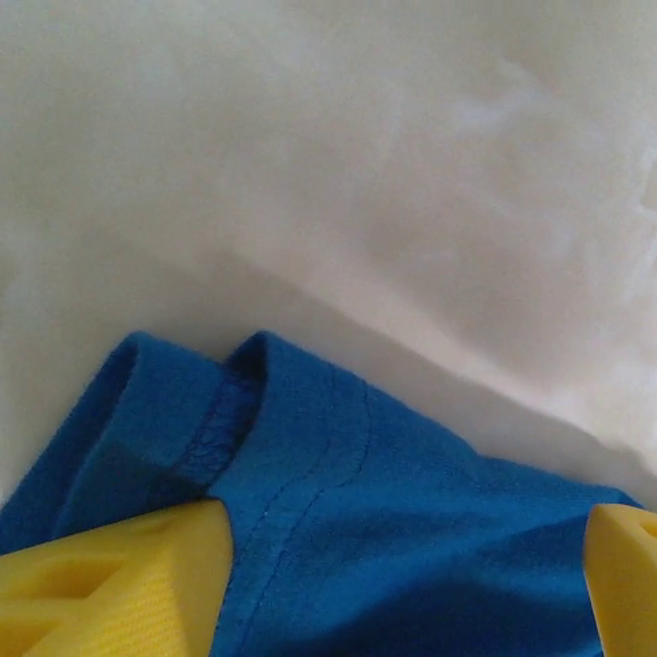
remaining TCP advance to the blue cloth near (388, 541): 0.3 in
